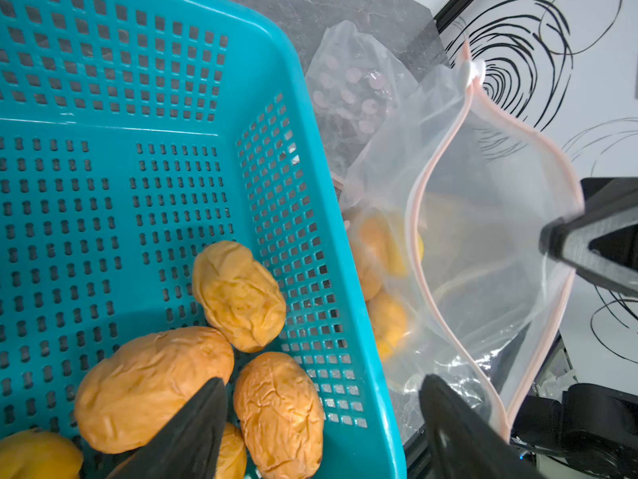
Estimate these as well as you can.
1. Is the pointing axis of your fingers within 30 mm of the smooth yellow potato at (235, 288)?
Nope
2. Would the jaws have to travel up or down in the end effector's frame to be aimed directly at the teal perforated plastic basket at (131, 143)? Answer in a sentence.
In the gripper's own frame, pointing straight at the teal perforated plastic basket at (131, 143) requires the gripper to move up.
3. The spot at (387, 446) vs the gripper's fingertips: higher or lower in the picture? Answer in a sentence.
In the picture, the spot at (387, 446) appears lower than the gripper's fingertips.
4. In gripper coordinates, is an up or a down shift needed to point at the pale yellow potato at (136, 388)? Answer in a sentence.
For pointing at the pale yellow potato at (136, 388), the required vertical shift in gripper coordinates is down.
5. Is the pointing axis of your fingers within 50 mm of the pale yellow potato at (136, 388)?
Nope
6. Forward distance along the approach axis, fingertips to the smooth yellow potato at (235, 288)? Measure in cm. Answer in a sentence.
The remaining forward travel before the fingers are even with the smooth yellow potato at (235, 288) is 9.8 cm.
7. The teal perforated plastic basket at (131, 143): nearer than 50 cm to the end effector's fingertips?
Yep
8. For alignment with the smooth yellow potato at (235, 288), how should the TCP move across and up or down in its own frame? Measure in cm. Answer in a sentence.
The alignment correction needed for the smooth yellow potato at (235, 288) in the end effector's frame is 6.4 cm to the left and 2.9 cm down.
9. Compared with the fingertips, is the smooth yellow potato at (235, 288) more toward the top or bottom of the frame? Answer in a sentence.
The smooth yellow potato at (235, 288) is closer to the top edge than the fingertips.
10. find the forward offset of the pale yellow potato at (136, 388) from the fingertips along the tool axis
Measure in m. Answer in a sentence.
The approach-axis offset between the TCP and the pale yellow potato at (136, 388) is 0.040 m.
